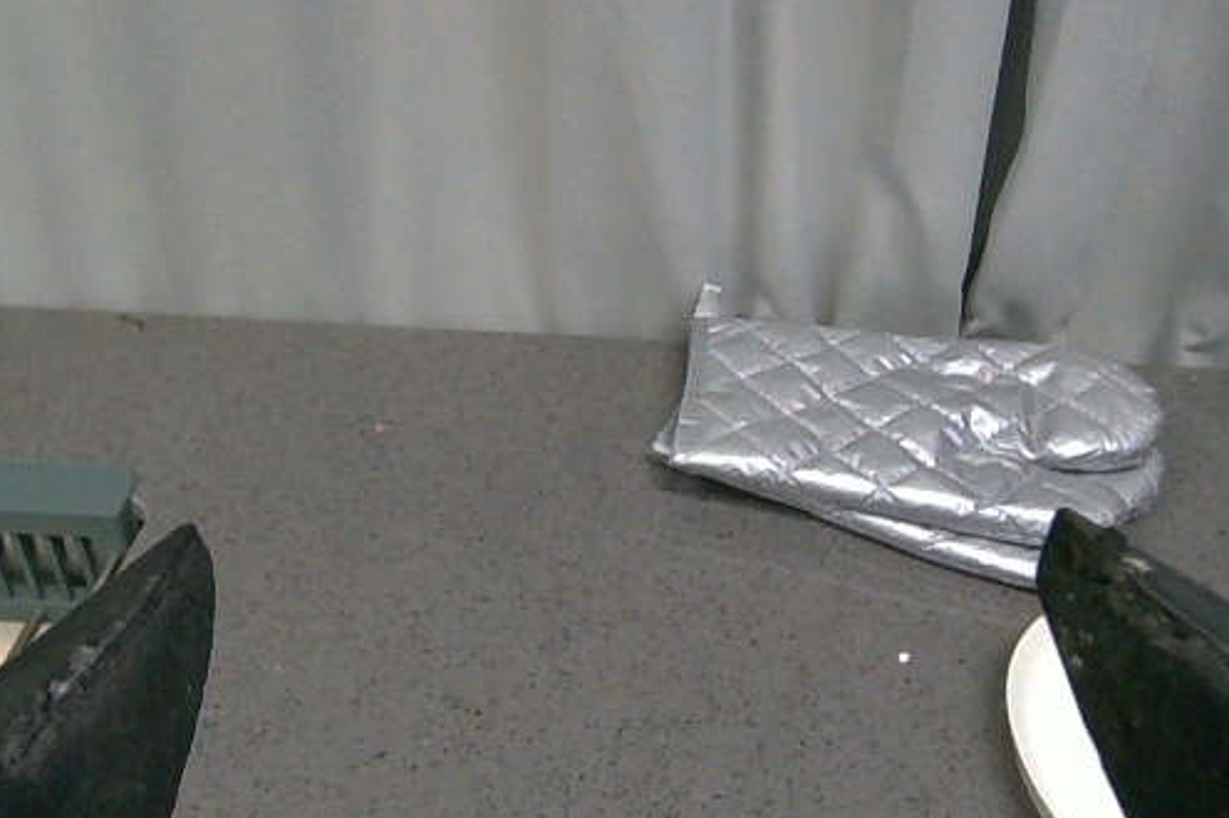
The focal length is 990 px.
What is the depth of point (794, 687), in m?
0.426
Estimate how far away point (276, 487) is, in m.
0.526
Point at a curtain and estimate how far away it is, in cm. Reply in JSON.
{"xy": [353, 33], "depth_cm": 56.5}
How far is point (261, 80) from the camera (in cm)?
58.3
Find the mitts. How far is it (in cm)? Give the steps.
Location: (920, 435)
Edge pixels: (684, 377), (1155, 495)
Size in the image = √((1155 − 684)² + (495 − 377)²) = 486 px
Physical size ≈ 25.1 cm
Depth = focal length × physical size ÷ size in the image = 990 × 25.1 ÷ 486 = 51.1 cm
